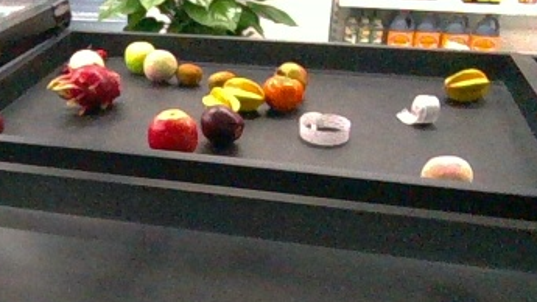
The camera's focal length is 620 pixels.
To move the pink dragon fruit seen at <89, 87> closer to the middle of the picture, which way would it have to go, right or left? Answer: right
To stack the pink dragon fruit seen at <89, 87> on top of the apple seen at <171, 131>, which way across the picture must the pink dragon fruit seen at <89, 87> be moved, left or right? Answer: right
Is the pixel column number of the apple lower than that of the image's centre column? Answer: yes
